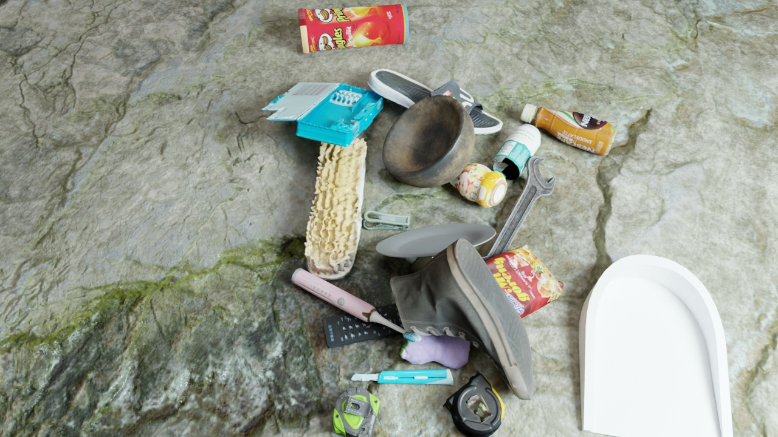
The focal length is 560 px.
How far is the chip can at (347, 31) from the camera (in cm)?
112.8
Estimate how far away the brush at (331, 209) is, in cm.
90.8
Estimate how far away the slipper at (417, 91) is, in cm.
102.0
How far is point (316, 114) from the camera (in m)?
0.958
